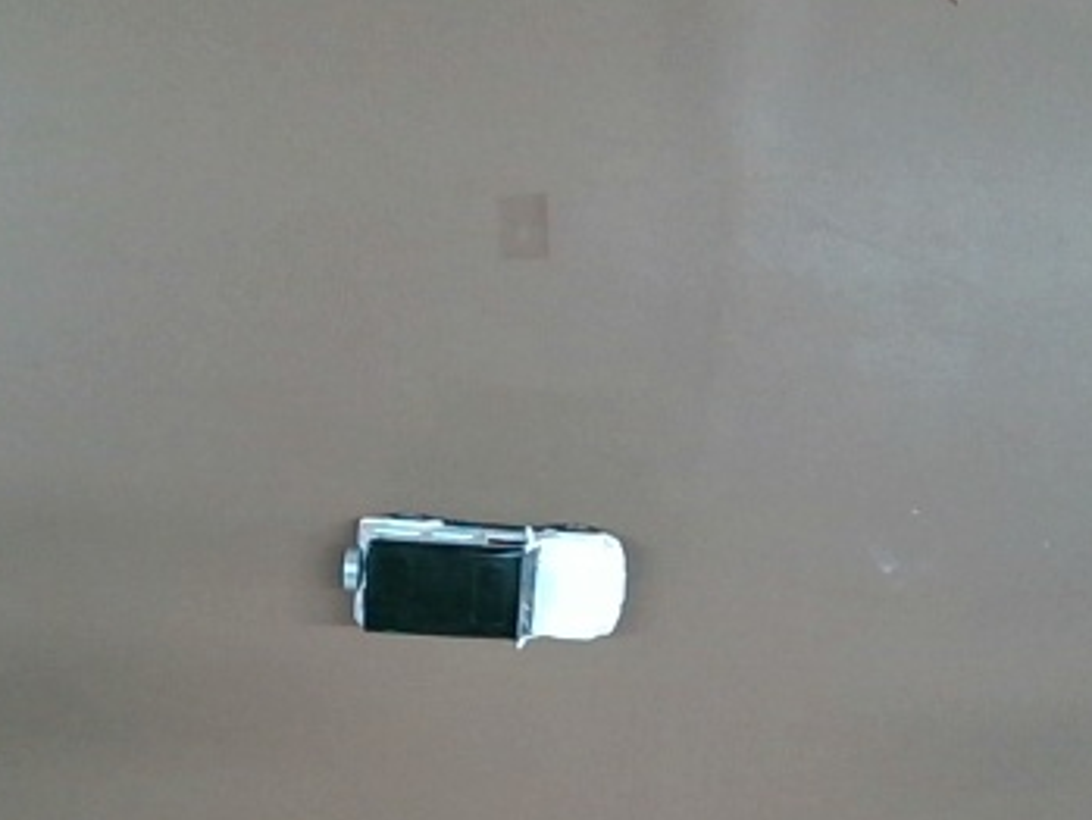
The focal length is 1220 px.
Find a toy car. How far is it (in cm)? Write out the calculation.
Location: (449, 577)
Endpoints: (342, 569), (622, 590)
Apparent span = √((622 - 342)² + (590 - 569)²) = 281 px
True span ≈ 13.3 cm
Depth = focal length × true span / apparent span = 1220 × 13.3 / 281 = 57.7 cm
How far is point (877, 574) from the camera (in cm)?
60.8
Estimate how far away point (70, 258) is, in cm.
56.2
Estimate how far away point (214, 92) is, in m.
0.556
